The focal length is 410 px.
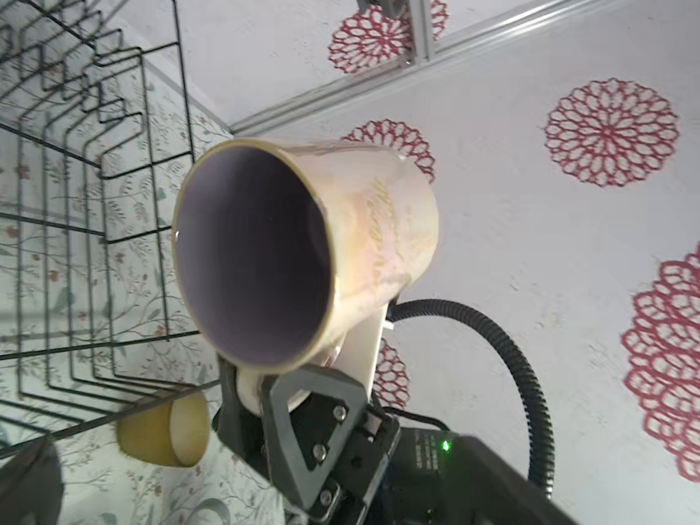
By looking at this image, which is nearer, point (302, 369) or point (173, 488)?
point (302, 369)

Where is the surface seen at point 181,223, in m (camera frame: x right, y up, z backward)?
(-0.074, 0.016, -0.169)

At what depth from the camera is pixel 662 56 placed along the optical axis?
750 millimetres

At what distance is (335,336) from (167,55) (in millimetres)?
652

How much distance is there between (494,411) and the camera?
0.76 m

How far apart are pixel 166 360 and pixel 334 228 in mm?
448

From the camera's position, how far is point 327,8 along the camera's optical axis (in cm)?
63.5

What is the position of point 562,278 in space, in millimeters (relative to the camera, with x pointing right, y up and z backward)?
(325, -19, -754)

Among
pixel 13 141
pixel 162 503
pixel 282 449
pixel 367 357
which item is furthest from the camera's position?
pixel 162 503

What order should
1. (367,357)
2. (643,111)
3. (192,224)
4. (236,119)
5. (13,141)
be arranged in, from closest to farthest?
(192,224) → (367,357) → (13,141) → (643,111) → (236,119)

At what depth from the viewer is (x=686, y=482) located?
70.1cm

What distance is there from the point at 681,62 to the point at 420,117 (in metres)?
0.38

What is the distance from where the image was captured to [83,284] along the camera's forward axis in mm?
391

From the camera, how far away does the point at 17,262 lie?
32.1 centimetres

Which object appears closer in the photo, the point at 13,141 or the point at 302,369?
the point at 302,369

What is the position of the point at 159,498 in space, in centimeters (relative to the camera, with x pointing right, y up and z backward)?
(-21.8, -25.1, -45.5)

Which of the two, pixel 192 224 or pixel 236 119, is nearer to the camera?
pixel 192 224

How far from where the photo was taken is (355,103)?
85.7 centimetres

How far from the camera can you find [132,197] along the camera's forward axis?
1.603ft

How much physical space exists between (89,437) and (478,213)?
674 millimetres

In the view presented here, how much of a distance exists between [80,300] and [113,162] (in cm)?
17.8

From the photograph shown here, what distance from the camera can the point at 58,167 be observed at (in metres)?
0.38

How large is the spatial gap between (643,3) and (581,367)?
55.5cm
